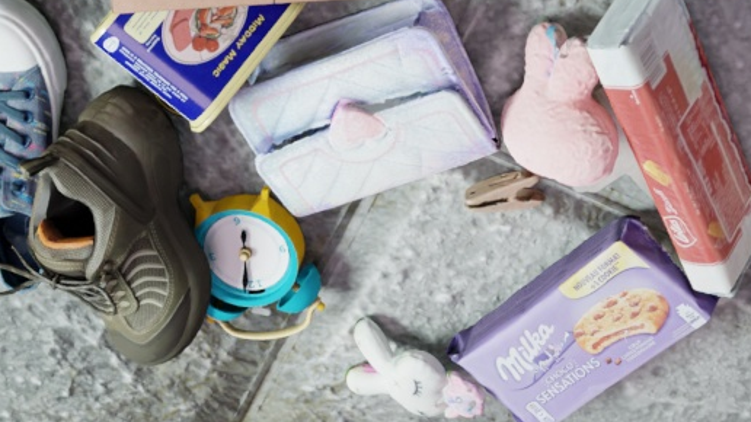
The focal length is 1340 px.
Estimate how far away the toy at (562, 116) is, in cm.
88.3
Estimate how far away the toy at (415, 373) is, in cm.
104.2
